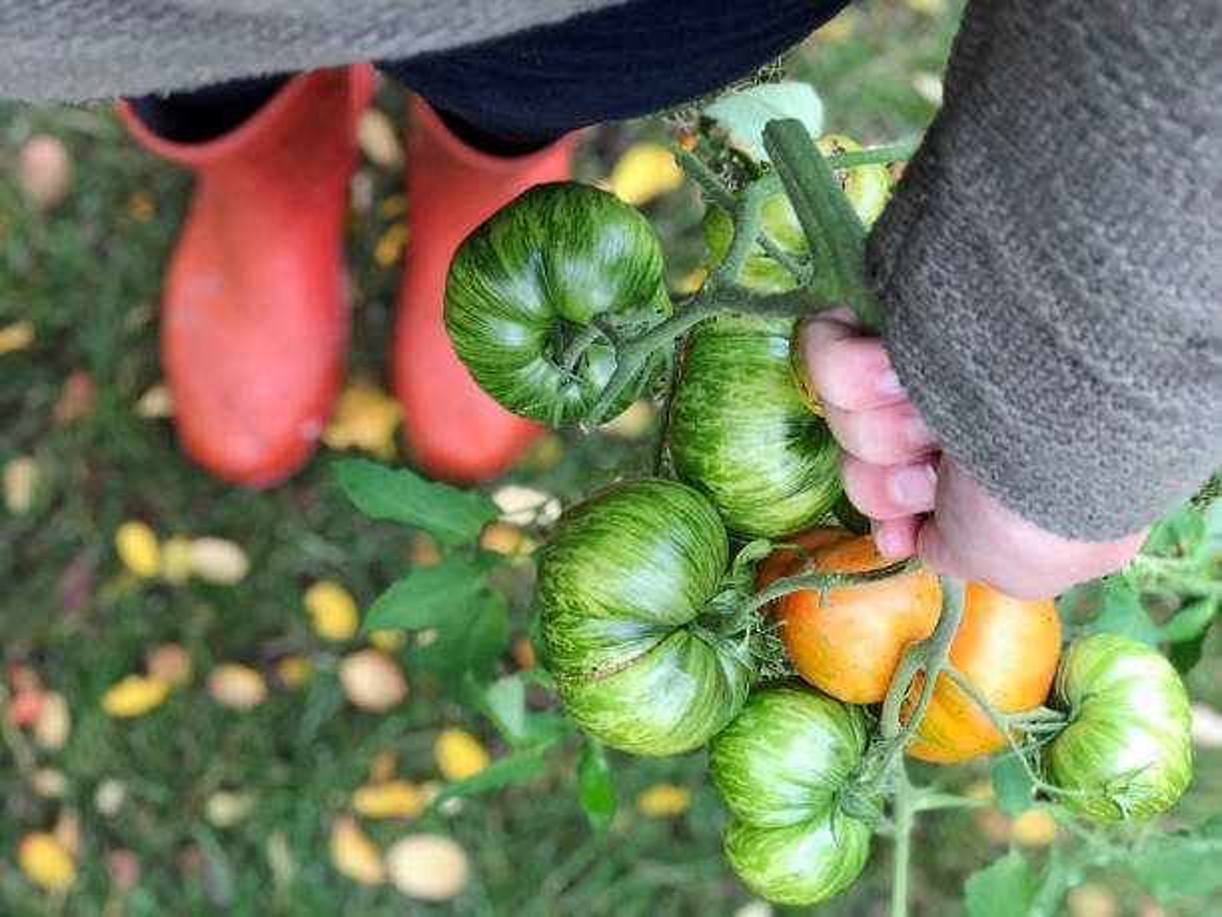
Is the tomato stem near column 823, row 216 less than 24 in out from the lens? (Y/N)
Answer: Y
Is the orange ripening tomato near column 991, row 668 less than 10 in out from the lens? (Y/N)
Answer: N
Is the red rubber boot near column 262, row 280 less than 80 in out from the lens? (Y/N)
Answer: Y
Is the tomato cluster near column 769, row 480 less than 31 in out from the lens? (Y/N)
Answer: Y
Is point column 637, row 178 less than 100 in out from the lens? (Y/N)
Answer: Y
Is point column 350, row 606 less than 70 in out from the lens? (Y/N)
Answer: Y
